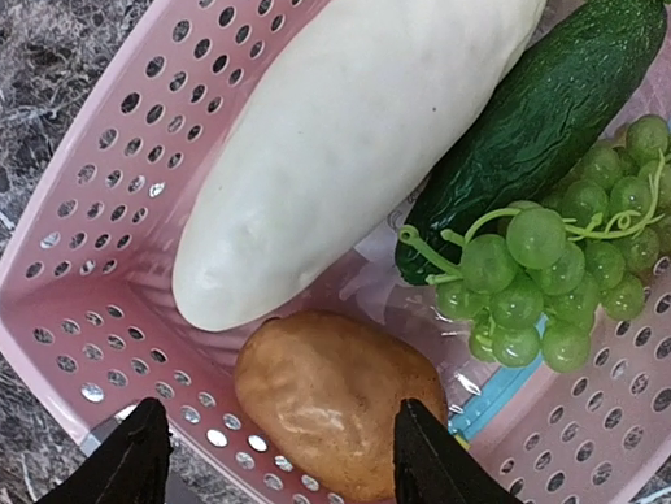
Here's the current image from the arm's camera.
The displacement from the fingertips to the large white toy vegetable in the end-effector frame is 2.9 cm right, 6.2 cm up and 6.7 cm forward.
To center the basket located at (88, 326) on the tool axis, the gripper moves 8.1 cm left and 3.4 cm down.
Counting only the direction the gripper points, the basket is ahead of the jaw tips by 6.7 cm.
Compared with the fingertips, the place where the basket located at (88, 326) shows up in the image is higher.
